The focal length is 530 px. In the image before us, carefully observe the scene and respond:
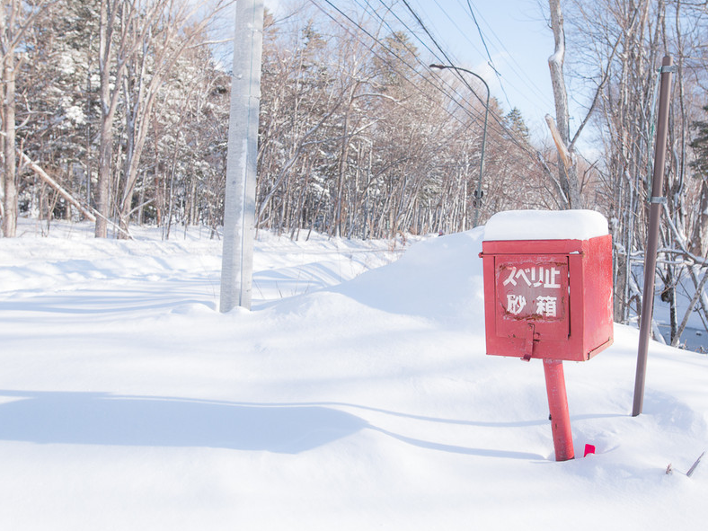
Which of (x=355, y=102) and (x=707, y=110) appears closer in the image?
(x=707, y=110)

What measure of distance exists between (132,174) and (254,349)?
16377 mm

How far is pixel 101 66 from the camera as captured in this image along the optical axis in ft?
57.5

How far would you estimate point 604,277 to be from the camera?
7.41 ft

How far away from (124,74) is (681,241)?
1903 centimetres

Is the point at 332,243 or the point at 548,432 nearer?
the point at 548,432

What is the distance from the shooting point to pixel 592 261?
2.12m

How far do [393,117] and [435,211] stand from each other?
2018 cm

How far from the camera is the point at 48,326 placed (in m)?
4.31

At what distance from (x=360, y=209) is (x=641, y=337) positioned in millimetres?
40436

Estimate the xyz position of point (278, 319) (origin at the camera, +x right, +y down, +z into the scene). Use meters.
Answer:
(-0.58, 0.42, 4.13)

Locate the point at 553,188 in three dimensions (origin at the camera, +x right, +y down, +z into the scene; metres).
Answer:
(4.41, -1.70, 11.43)

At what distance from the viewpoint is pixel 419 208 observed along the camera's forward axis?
48204 millimetres

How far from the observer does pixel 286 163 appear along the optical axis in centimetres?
2109

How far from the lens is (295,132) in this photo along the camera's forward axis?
2652 centimetres

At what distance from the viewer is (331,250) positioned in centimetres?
2134

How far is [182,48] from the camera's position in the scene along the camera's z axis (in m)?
17.4

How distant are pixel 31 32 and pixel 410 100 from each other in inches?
780

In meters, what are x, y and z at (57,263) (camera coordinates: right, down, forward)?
(-5.75, -0.02, 10.69)

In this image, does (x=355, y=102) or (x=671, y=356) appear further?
(x=355, y=102)

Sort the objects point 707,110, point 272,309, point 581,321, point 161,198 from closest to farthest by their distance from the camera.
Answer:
1. point 581,321
2. point 272,309
3. point 707,110
4. point 161,198

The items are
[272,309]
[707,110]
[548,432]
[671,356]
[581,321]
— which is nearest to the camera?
[581,321]

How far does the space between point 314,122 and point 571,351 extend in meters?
26.8
